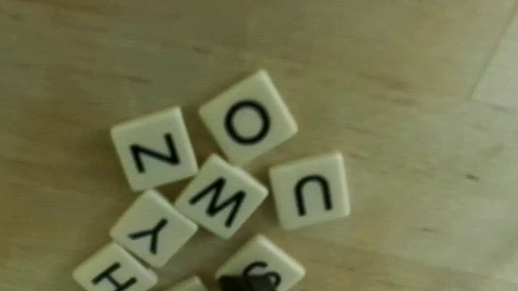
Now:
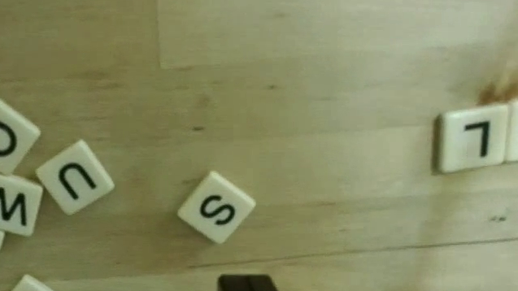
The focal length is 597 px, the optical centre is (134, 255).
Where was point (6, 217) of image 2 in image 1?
[211, 212]
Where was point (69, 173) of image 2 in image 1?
[309, 186]
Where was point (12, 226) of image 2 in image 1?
[213, 223]
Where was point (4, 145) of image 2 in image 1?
[251, 133]
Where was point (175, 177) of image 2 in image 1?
[416, 221]
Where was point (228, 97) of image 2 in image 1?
out of view
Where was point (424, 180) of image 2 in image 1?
out of view
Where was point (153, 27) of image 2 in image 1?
[489, 48]
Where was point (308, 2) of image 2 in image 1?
out of view
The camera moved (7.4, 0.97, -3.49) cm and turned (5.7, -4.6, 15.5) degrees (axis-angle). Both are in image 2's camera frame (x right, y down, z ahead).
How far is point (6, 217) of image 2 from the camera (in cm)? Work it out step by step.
In image 1: (211, 212)
Lens distortion: small
With the camera's turn undone = (211, 212) rotated by (-5.7, 4.6, -15.5) degrees = (253, 245)
Disparity in x = 253 - 6 = 247 px
Pixels from centre = 253 - 134 = 119 px
Depth = (focal length × move right - pixels from centre × move ahead) / disparity = (597 × 7.4 - 119 × (-3.49)) / 247 = (4417.8 - (-415.31)) / 247 = 4833.11 / 247 = 19.6 cm
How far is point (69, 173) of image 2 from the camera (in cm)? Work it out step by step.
In image 1: (309, 186)
Lens distortion: small
With the camera's turn undone = (309, 186) rotated by (-5.7, 4.6, -15.5) degrees = (342, 193)
Disparity in x = 342 - 69 = 273 px
Pixels from centre = 342 - 134 = 208 px
Depth = (focal length × move right - pixels from centre × move ahead) / disparity = (597 × 7.4 - 208 × (-3.49)) / 273 = (4417.8 - (-725.92)) / 273 = 5143.72 / 273 = 18.8 cm
